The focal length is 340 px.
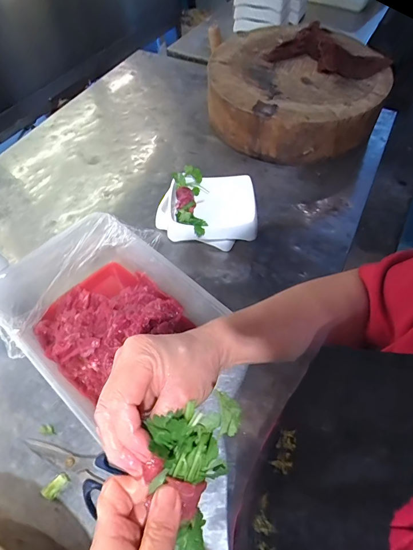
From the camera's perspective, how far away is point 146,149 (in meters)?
0.76

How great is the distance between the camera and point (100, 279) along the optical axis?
0.58 meters

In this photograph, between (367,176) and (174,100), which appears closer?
(367,176)

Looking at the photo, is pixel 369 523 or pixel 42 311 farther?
pixel 42 311

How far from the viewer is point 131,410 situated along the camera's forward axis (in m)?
0.22

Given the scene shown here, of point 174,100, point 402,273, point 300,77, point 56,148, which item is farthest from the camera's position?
point 174,100

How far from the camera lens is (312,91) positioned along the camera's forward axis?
2.173 feet

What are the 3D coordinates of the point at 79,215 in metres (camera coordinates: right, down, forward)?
(-0.248, -0.116, 0.660)

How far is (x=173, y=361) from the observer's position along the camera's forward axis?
251 millimetres

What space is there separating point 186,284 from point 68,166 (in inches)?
18.27

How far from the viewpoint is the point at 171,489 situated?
22.6cm

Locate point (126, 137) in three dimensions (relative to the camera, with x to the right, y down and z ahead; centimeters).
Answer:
(-18.6, -32.0, 78.4)

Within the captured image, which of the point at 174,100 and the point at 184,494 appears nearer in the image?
the point at 184,494

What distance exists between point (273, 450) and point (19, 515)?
0.34 meters

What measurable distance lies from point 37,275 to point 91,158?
37.5 cm

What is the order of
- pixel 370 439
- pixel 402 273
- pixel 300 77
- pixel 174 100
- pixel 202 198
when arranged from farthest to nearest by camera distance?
pixel 174 100, pixel 300 77, pixel 202 198, pixel 402 273, pixel 370 439

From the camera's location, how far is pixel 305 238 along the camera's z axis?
630 mm

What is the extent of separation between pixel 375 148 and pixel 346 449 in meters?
0.75

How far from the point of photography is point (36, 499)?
1.365 feet

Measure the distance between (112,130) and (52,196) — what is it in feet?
0.72

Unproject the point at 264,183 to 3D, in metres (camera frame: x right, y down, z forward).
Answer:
(0.119, -0.187, 0.690)

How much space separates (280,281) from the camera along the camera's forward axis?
594 millimetres

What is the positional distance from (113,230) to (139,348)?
0.994 feet
